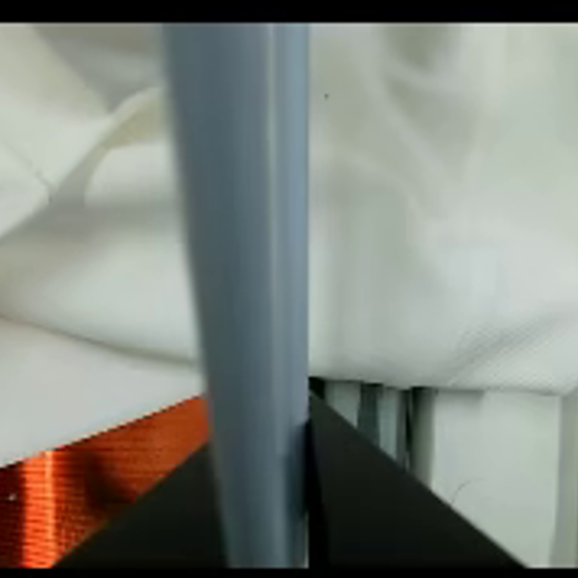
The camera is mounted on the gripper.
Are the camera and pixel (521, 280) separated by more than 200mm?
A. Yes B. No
A
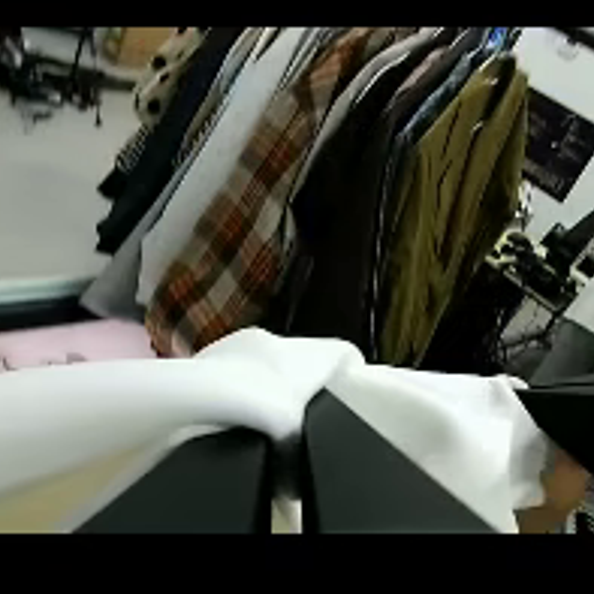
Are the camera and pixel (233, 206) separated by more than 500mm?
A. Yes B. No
A
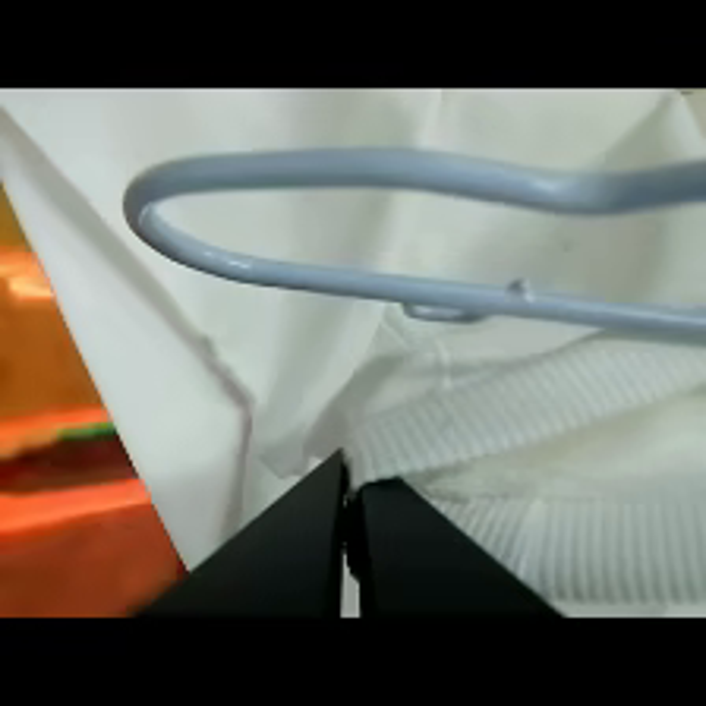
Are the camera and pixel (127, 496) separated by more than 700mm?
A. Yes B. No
B
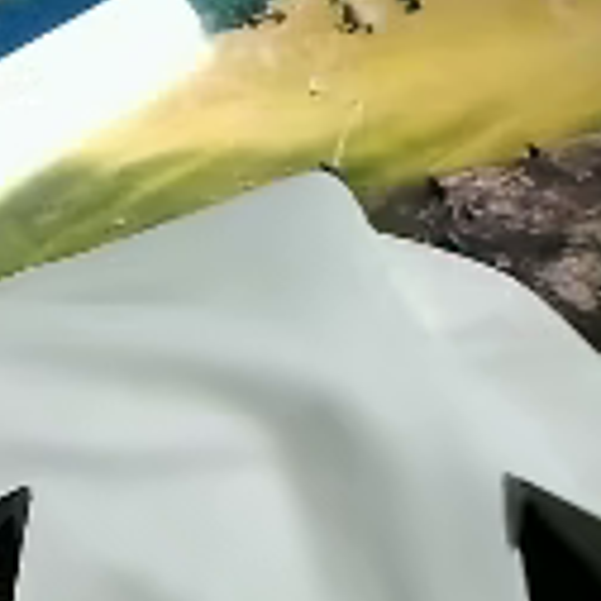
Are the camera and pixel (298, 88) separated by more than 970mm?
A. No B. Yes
A
